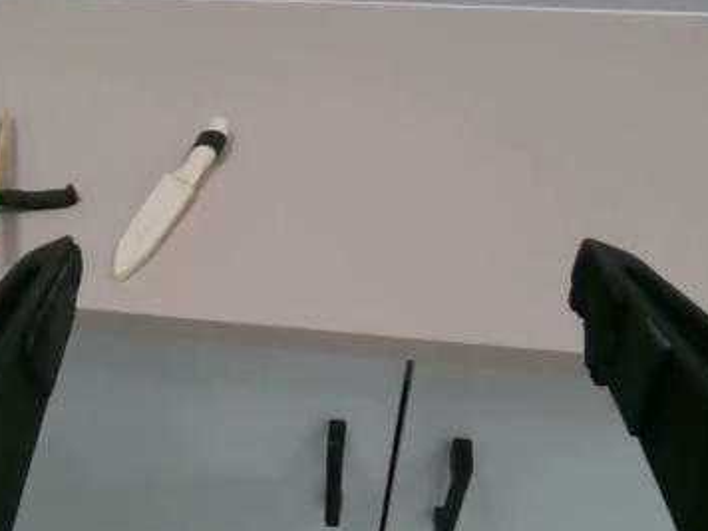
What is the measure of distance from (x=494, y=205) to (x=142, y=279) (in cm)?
25.4

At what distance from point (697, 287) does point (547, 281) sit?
0.302 ft

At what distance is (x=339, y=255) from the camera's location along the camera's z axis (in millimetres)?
423

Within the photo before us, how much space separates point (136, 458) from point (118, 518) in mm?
102

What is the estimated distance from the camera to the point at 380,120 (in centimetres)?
58.7

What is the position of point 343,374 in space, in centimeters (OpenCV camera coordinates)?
(-0.9, 6.9, 40.4)

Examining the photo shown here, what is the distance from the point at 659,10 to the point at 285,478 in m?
0.766

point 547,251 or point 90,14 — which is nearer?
point 547,251

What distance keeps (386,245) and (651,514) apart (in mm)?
270

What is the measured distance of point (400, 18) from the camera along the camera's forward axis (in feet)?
2.698

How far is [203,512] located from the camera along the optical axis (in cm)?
52.2

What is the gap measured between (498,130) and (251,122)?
0.216 metres

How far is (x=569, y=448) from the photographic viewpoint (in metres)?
0.440

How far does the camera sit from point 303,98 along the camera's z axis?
2.011ft

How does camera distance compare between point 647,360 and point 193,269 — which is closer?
point 647,360

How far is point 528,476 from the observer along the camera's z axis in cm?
46.2

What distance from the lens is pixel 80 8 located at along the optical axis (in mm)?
811

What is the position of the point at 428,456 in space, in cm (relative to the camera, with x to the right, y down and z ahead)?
(4.9, 13.4, 45.6)

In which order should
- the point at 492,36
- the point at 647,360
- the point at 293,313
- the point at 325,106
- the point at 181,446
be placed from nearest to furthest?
1. the point at 647,360
2. the point at 293,313
3. the point at 181,446
4. the point at 325,106
5. the point at 492,36

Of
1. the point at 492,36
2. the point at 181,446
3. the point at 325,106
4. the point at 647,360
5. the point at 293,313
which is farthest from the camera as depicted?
the point at 492,36

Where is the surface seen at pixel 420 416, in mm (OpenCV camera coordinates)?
(41, 99, 427)

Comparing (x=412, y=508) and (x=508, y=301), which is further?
(x=412, y=508)

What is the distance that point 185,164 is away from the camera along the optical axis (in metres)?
0.480
